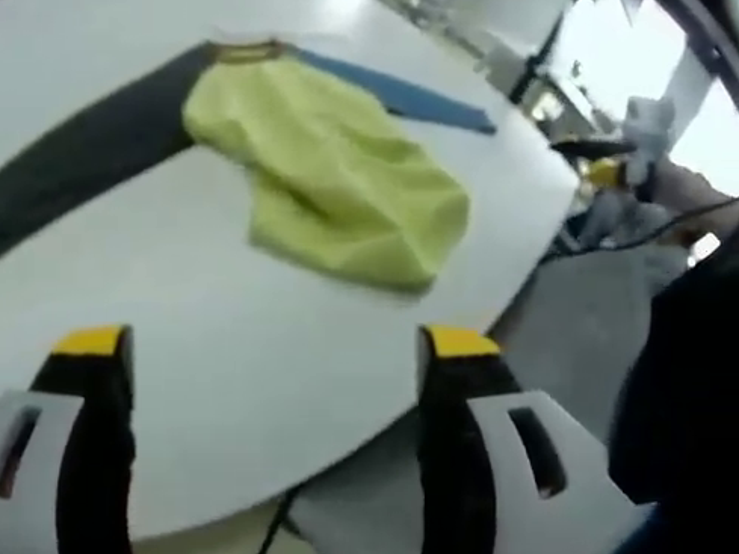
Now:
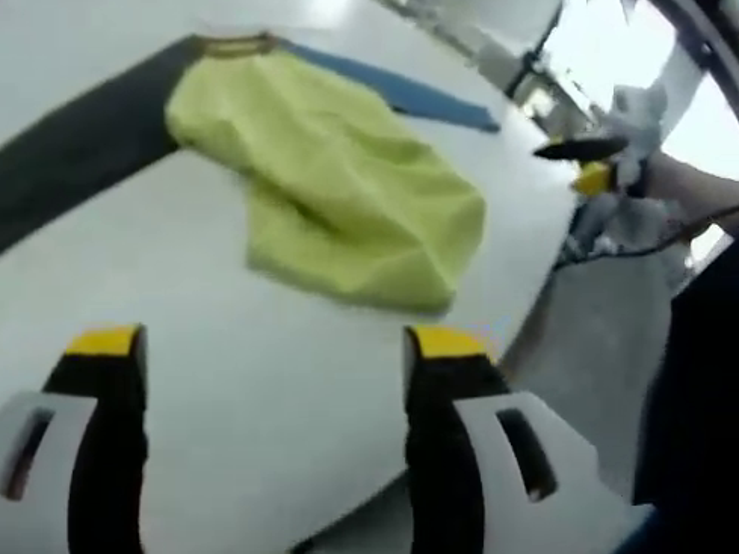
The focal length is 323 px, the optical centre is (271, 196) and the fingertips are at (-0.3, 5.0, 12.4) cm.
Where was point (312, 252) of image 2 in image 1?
[306, 235]
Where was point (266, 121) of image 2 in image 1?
[272, 122]
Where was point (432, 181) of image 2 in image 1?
[419, 177]
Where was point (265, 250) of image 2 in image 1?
[266, 232]
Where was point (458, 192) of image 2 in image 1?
[443, 188]
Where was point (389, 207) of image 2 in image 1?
[377, 199]
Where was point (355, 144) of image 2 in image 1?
[353, 144]
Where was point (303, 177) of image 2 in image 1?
[301, 171]
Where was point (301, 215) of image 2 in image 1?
[298, 203]
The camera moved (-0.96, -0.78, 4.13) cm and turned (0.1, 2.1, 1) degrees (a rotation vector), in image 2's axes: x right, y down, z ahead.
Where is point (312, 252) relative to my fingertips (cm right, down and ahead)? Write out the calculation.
Match in image 1: (306, 235)
Lens distortion: small
With the camera's turn undone = (306, 235) rotated by (-0.1, -2.1, -1) degrees = (295, 235)
Parallax in x = 295 - 312 = -17 px
Pixels from centre = 295 - 271 = 24 px
Depth = (focal length * move right - pixels from centre * move ahead) / parallax = (323 * (-0.96) - 24 * 4.13) / (-17) = (-310.08 - 99.12) / (-17) = -409.2 / (-17) = 24.1 cm
Right of the camera = (x - centre x) * depth / focal length = (312 - 271) * 24.1 / 323 = 3.1 cm
Down from the camera = (y - centre y) * depth / focal length = (252 - 196) * 24.1 / 323 = 4.2 cm
Offset = (right, down, depth) - fingertips = (3.1, 4.2, 24.1) - (-0.3, 5.0, 12.4) = (3.4, -0.8, 11.7) cm
Between the fingers? no
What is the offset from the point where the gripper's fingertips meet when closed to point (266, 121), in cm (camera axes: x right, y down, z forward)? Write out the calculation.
Match in image 1: (272, 122)
Lens distortion: small
With the camera's turn undone = (272, 122) rotated by (-0.1, -2.1, -1) degrees = (259, 123)
Parallax in x = 259 - 266 = -7 px, too small to triangulate
Depth by eye ≈ 30.4 cm
Right of the camera = (x - centre x) * depth / focal length = (266 - 271) * 30.4 / 323 = -0.5 cm
Down from the camera = (y - centre y) * depth / focal length = (121 - 196) * 30.4 / 323 = -7.1 cm
Offset = (right, down, depth) - fingertips = (-0.5, -7.1, 30.4) - (-0.3, 5.0, 12.4) = (-0.2, -12.1, 18.0) cm
Between the fingers? no
